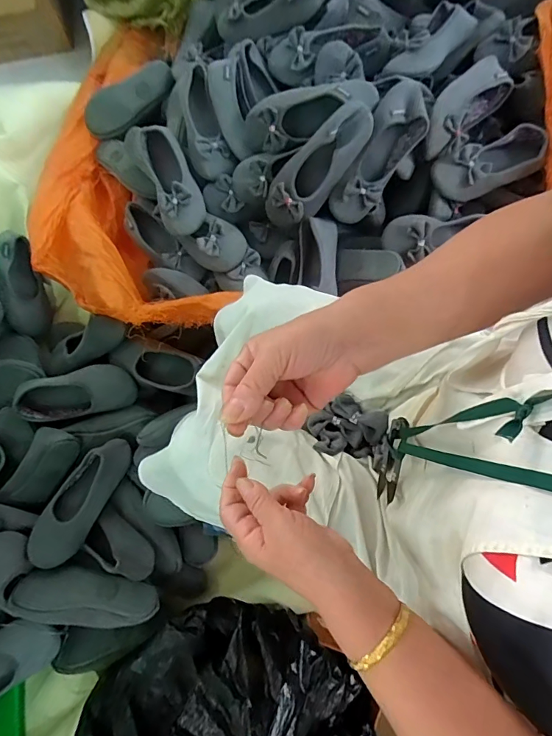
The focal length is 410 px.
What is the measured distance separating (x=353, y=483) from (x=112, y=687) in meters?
0.537

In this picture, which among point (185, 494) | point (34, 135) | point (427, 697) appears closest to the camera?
point (427, 697)

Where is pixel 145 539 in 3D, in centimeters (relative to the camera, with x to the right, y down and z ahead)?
(-23.5, 30.9, 74.5)

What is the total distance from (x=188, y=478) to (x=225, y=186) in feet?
2.050

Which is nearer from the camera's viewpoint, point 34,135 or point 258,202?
point 258,202

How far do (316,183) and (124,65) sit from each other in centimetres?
90.0

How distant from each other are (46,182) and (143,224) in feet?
0.926

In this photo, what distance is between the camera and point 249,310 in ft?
1.720

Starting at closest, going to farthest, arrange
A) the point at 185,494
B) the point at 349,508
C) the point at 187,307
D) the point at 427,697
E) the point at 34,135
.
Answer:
the point at 427,697 → the point at 349,508 → the point at 185,494 → the point at 187,307 → the point at 34,135

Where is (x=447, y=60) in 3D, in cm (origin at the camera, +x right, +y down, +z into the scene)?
(34.8, -62.3, 84.0)

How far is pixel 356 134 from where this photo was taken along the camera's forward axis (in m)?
0.714

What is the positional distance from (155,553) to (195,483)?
0.348 m

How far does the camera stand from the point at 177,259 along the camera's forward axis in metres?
0.898

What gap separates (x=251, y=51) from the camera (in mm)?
884

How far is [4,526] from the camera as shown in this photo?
2.425 ft

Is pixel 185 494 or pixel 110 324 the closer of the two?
pixel 185 494

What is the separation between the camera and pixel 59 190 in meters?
0.989

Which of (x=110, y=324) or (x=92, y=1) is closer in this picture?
(x=110, y=324)

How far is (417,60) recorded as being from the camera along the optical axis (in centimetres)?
79.6

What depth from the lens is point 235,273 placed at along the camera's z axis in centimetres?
84.1

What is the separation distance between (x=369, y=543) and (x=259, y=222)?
0.673 metres

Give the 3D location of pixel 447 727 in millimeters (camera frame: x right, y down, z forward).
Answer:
(109, 229, 264)

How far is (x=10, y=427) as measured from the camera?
0.825 m
